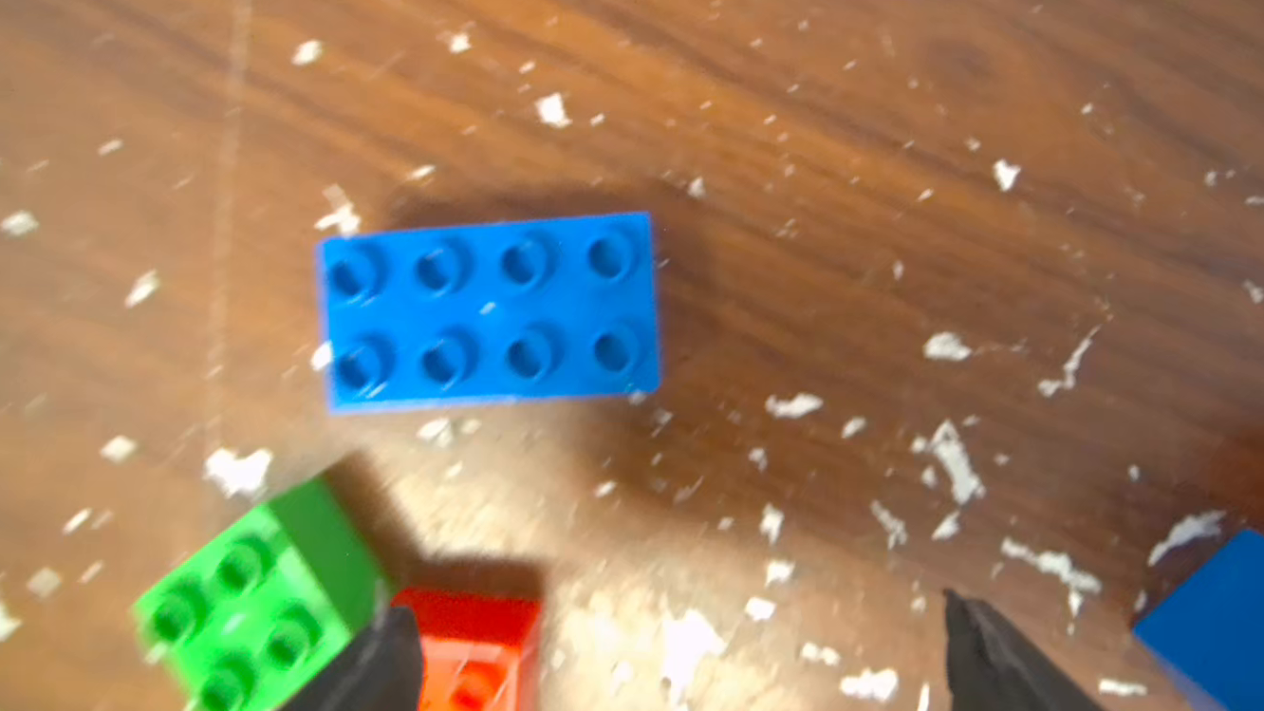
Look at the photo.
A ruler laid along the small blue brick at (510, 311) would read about 6.3 centimetres.
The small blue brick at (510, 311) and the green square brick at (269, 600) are 7.0 centimetres apart.
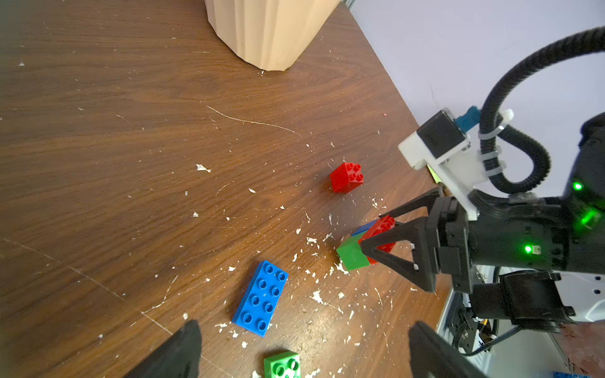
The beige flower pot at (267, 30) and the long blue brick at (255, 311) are 32.4 centimetres apart.
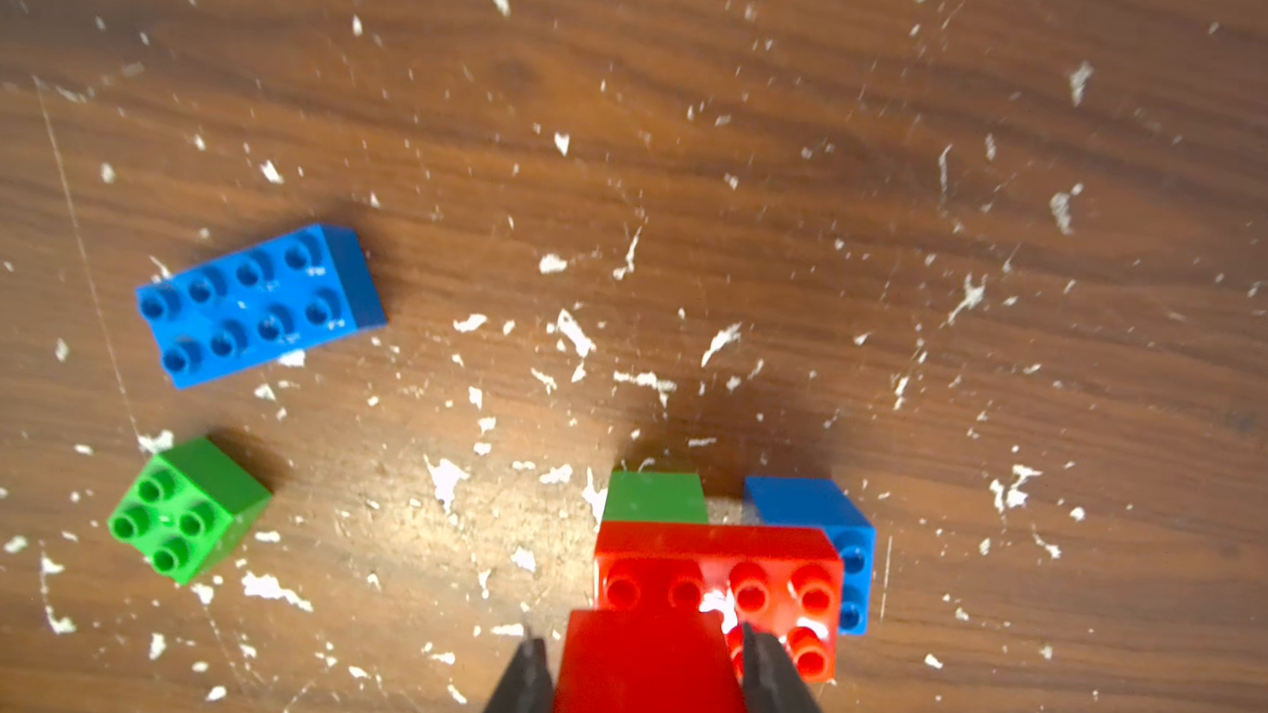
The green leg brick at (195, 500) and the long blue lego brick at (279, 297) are 7.1 centimetres apart.
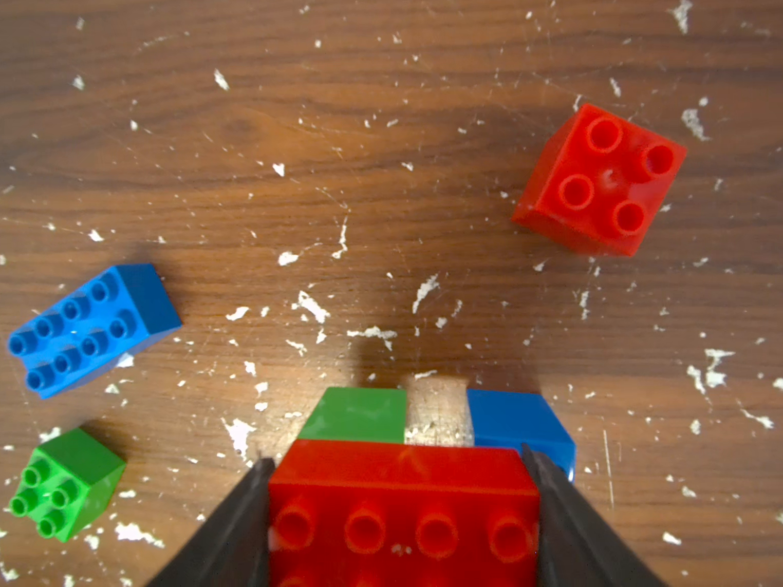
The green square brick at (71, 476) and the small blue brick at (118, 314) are 7.7 centimetres apart.
